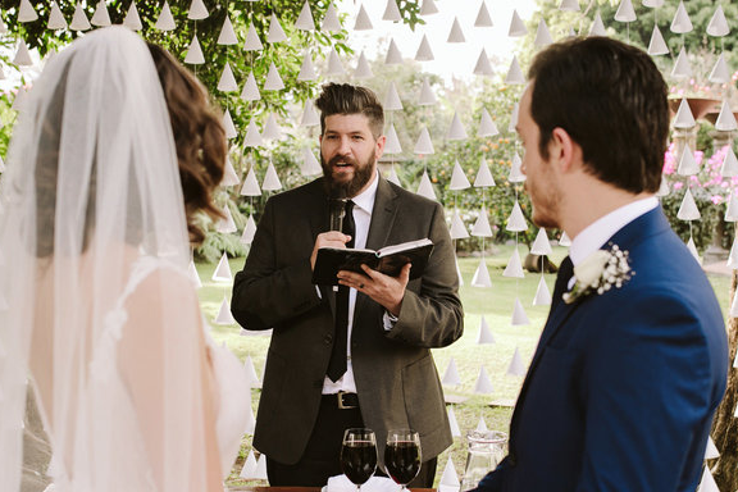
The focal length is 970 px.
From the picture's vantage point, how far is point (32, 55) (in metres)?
6.62

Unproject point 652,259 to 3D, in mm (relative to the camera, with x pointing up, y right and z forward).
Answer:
(-22, 459, 1567)

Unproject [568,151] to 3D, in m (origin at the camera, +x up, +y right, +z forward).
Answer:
(0.16, 0.34, 1.67)

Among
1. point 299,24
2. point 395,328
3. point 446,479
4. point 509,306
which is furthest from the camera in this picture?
point 509,306

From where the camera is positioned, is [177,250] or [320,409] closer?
[177,250]

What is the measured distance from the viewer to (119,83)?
1.72 m

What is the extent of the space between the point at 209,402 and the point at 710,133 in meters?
15.4

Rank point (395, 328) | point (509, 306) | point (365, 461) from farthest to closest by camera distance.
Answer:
1. point (509, 306)
2. point (395, 328)
3. point (365, 461)

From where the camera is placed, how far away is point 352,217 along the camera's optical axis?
3582mm

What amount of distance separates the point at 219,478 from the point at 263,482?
2.98 metres

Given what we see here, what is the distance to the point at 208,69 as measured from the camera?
17.4 ft

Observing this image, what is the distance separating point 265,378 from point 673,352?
7.14 ft

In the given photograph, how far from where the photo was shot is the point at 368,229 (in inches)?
139

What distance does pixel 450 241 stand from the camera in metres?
3.68

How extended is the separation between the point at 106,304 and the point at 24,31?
4320 millimetres

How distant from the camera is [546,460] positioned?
1.62 metres

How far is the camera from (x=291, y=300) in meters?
3.28

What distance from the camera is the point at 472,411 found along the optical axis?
7.61m

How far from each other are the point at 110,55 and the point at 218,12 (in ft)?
12.1

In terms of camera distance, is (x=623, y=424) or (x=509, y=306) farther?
(x=509, y=306)

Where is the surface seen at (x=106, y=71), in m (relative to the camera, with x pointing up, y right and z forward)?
(0.31, -0.46, 1.72)

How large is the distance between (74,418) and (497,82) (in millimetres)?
15373

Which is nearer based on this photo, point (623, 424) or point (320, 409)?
point (623, 424)
